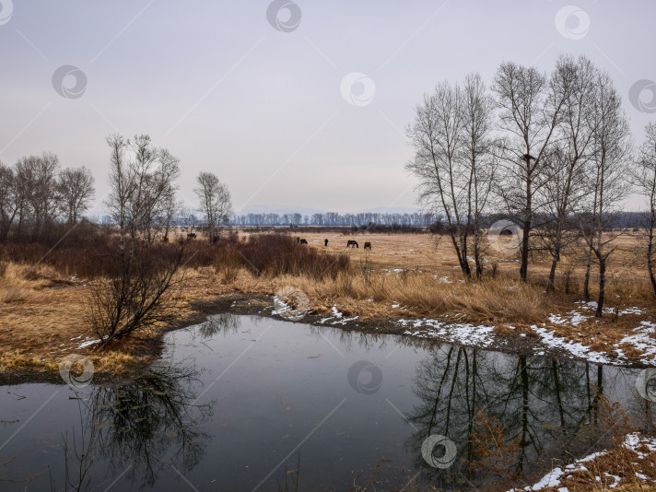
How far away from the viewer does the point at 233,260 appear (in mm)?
22016

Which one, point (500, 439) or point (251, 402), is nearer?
point (500, 439)

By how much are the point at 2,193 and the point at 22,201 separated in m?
2.00

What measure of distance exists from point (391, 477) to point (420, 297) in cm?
928

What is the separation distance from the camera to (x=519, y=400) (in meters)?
6.87

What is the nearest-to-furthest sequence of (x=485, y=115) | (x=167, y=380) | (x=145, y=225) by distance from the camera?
1. (x=167, y=380)
2. (x=485, y=115)
3. (x=145, y=225)

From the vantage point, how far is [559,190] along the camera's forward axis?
46.1 feet

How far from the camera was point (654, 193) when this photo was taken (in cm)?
1167

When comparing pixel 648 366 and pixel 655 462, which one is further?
pixel 648 366

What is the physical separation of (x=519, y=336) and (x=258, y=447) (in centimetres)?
816

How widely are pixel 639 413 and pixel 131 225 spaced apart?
27.4m

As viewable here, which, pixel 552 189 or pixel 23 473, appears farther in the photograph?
pixel 552 189

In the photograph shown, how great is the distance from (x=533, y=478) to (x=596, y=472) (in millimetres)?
706

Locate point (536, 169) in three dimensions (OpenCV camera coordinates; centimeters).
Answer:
(864, -317, 1477)

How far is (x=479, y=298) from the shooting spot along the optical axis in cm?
1252

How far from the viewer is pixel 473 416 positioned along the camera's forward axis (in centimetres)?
626

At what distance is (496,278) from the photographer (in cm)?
1656

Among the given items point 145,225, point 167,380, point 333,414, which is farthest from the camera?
point 145,225

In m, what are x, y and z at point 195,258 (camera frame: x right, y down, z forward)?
(-8.31, 0.80, 23.53)

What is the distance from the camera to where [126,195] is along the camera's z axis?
26875 mm

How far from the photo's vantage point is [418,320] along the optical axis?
12.3m

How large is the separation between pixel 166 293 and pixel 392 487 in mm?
12251

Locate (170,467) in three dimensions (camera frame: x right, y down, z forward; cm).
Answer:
(-204, 290, 487)
